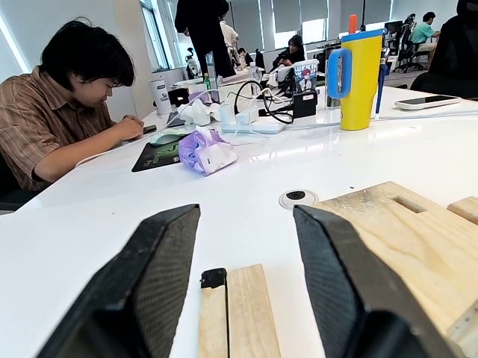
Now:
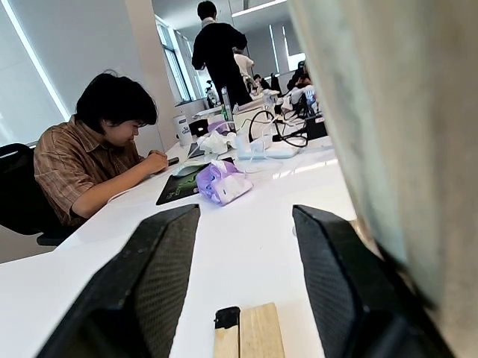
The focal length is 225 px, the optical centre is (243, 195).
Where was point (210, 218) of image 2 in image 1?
[194, 188]
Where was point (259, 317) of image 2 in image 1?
[247, 276]
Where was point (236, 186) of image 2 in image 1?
[221, 157]
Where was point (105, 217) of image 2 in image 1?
[74, 181]
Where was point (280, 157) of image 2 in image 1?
[266, 132]
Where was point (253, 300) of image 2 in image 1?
[241, 260]
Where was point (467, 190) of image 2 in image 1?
out of view
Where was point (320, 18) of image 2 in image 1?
out of view
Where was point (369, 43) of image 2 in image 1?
out of view
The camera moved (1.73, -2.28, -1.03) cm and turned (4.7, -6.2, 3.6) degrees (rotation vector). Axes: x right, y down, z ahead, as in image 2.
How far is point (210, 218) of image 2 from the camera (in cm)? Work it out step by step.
Same point in image 1: (194, 188)
Lens distortion: small
Without the rotation = (194, 188) rotated by (-4.7, 6.2, -3.6) degrees = (219, 209)
Shift in x = 219 - 210 = 9 px, too small to triangulate
Depth by eye ≈ 46.1 cm
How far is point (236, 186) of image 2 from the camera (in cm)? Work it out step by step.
Same point in image 1: (221, 157)
Lens distortion: small
Without the rotation = (221, 157) rotated by (-4.7, 6.2, -3.6) degrees = (244, 177)
Shift in y = 177 - 186 = -9 px, too small to triangulate
Depth by eye ≈ 51.7 cm
